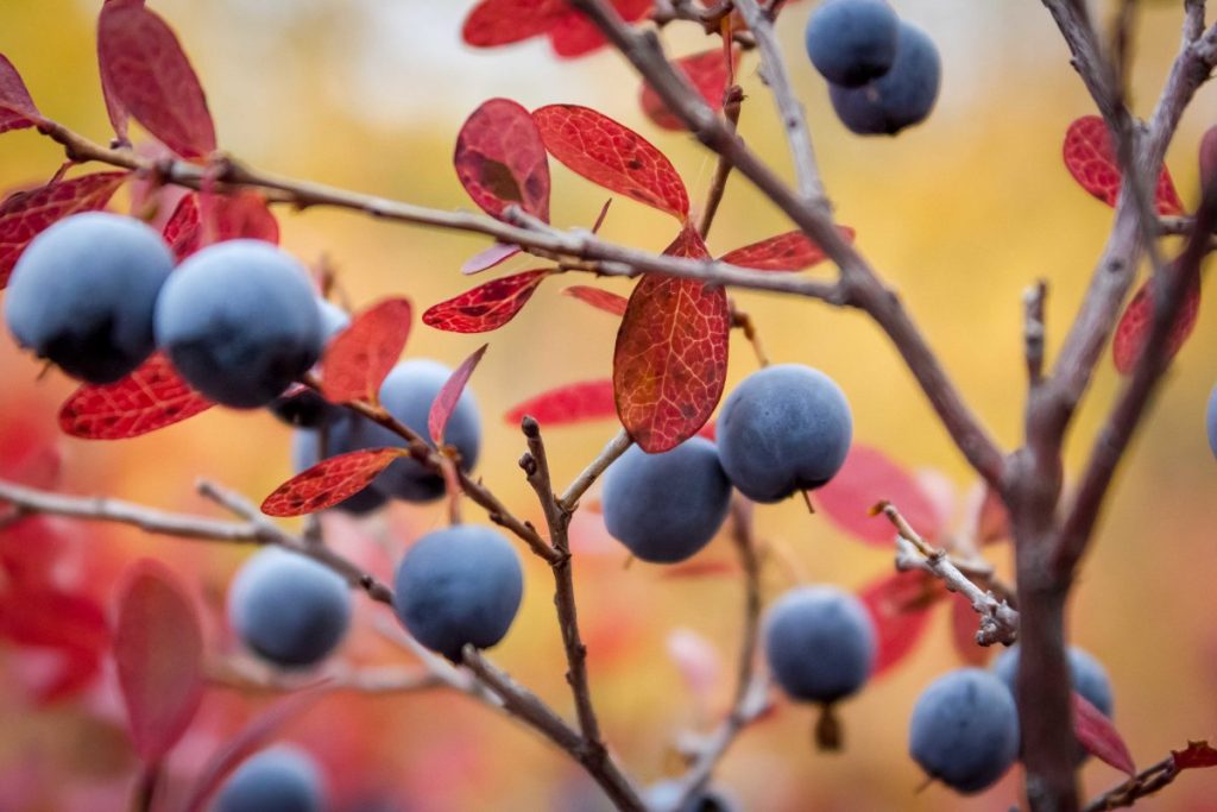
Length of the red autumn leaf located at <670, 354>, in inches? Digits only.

0.6

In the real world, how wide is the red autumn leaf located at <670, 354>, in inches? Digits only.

0.3

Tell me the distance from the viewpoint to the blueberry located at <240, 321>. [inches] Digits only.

3.8

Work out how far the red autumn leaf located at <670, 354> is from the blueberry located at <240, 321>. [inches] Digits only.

1.2

